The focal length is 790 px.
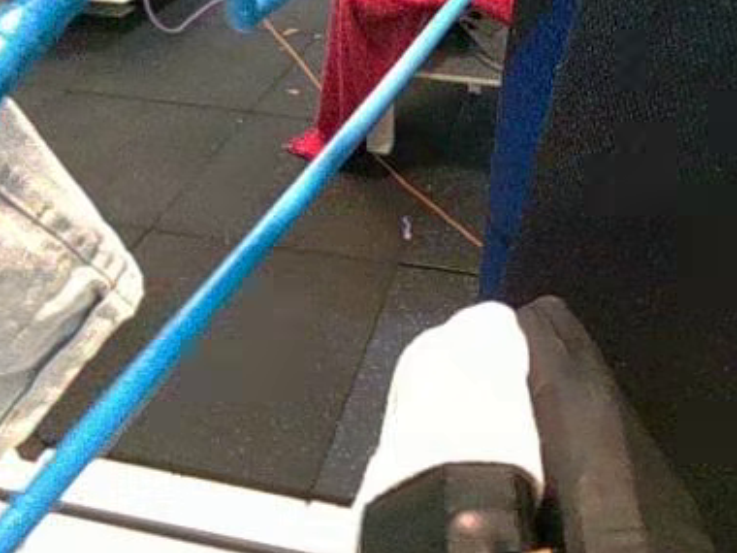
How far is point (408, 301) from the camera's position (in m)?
1.099

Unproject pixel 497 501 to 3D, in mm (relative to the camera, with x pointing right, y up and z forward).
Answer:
(11, -19, 68)

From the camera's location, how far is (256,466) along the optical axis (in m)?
0.918

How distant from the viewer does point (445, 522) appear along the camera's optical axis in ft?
0.216

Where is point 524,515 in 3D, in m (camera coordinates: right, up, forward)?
(0.014, -0.021, 0.068)

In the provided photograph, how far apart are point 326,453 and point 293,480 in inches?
1.88

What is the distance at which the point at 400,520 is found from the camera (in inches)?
2.71

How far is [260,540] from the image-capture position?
0.868m

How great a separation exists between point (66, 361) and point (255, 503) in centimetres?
51.4

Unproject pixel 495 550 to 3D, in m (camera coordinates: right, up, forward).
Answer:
(0.010, -0.022, 0.064)

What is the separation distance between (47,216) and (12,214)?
0.019 metres

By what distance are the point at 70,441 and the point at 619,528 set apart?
0.123 meters

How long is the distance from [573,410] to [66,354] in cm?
39.0

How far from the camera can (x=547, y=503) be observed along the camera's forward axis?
7.2 cm

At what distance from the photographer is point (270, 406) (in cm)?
97.3

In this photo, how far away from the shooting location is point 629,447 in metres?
0.074

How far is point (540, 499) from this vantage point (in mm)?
72
